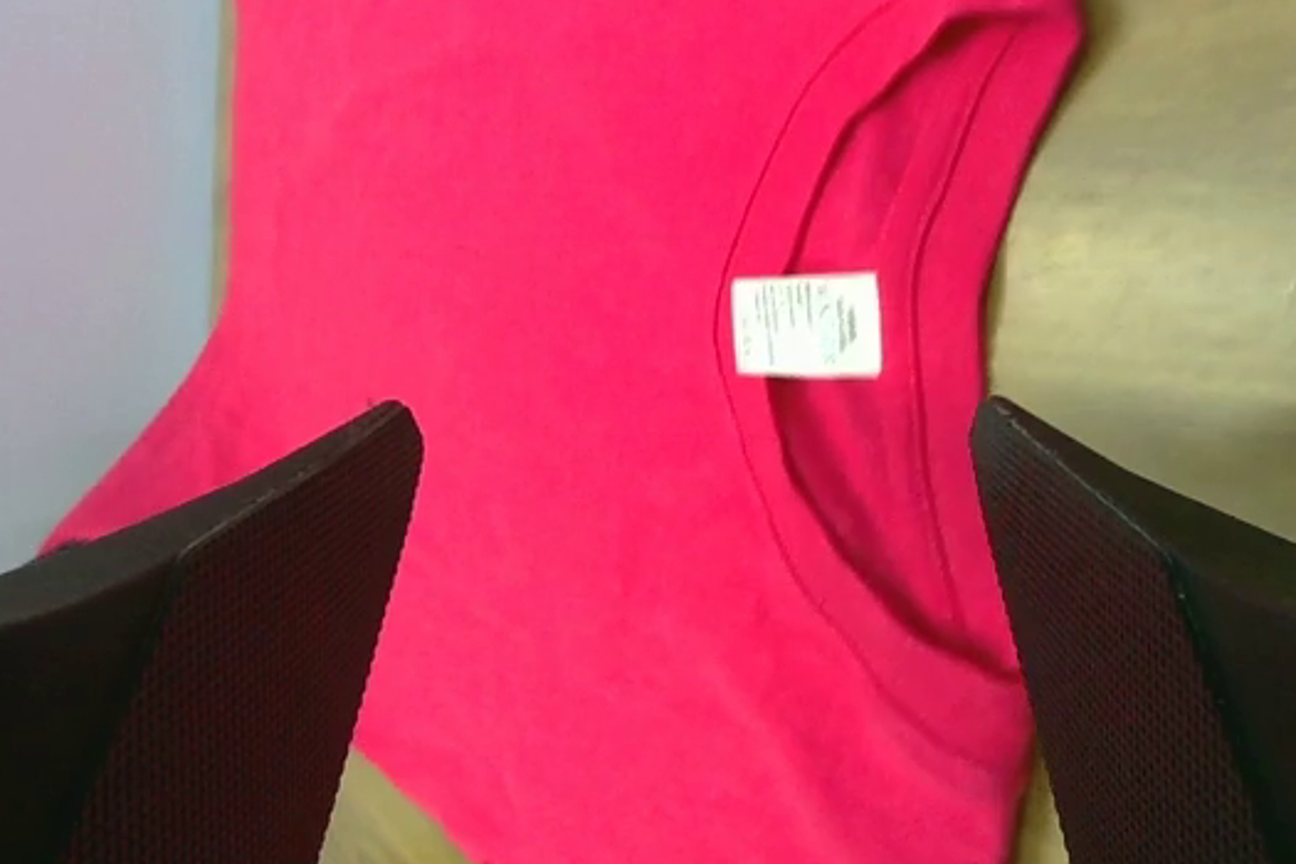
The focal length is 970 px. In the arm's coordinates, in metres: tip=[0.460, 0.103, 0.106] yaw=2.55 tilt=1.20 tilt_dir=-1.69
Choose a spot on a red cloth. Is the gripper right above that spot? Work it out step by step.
Red cloth: at (729, 18)
Going straight down, the gripper lands at: (1016, 411)
Gap right in the picture ~ -0.085 m
Gap up in the picture ~ 0.112 m
Picture right, in the arm's axes = (cos(yaw), sin(yaw)) = (cos(2.55), sin(2.55)) = (-0.830, 0.558)
Picture up, in the arm's axes = (-sin(yaw), cos(yaw)) = (-0.558, -0.830)
Move = gap right * picture right + gap up * picture up = -0.085 * (-0.830, 0.558) + 0.112 * (-0.558, -0.830) = (0.008, -0.140) m
Target = tip + move = (0.460, 0.103) + (0.008, -0.140) = (0.468, -0.037) m
Length of the move = sqrt(0.008**2 + (-0.140)**2) = 0.140 m
Lined up (within 0.02 m)? 0.140 >= 0.02, so no
